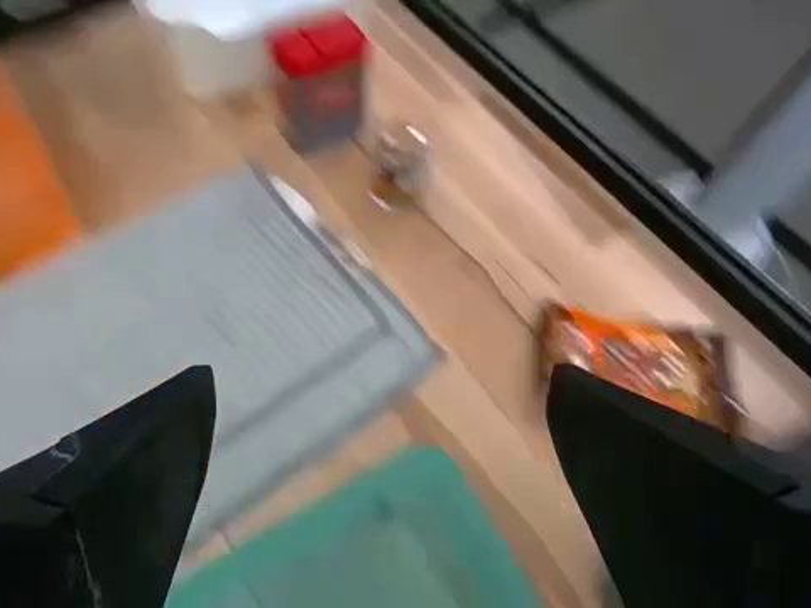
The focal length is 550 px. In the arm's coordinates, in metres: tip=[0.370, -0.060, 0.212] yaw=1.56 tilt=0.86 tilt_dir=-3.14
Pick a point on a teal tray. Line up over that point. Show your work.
Teal tray: at (396, 542)
Where the gripper would land: (369, 525)
Error right in the picture ~ 0.014 m
Error up in the picture ~ -0.009 m
Picture right, in the arm's axes = (cos(yaw), sin(yaw)) = (cos(1.56), sin(1.56)) = (0.011, 1.000)
Picture up, in the arm's axes = (-sin(yaw), cos(yaw)) = (-1.000, 0.011)
Move = error right * picture right + error up * picture up = 0.014 * (0.011, 1.000) + (-0.009) * (-1.000, 0.011) = (0.009, 0.014) m
New position = tip + move = (0.370, -0.060) + (0.009, 0.014) = (0.379, -0.046) m
Length of the move = sqrt(0.009**2 + 0.014**2) = 0.017 m
Lined up before moving (within 0.02 m)? 0.017 < 0.02, so yes
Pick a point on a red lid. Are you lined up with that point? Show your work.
Red lid: at (313, 48)
Where the gripper would land: (369, 525)
Error right in the picture ~ -0.033 m
Error up in the picture ~ 0.299 m
Picture right, in the arm's axes = (cos(yaw), sin(yaw)) = (cos(1.56), sin(1.56)) = (0.011, 1.000)
Picture up, in the arm's axes = (-sin(yaw), cos(yaw)) = (-1.000, 0.011)
Move = error right * picture right + error up * picture up = -0.033 * (0.011, 1.000) + 0.299 * (-1.000, 0.011) = (-0.299, -0.030) m
New position = tip + move = (0.370, -0.060) + (-0.299, -0.030) = (0.071, -0.090) m
Length of the move = sqrt((-0.299)**2 + (-0.030)**2) = 0.301 m
Lined up (within 0.02 m)? 0.301 >= 0.02, so no
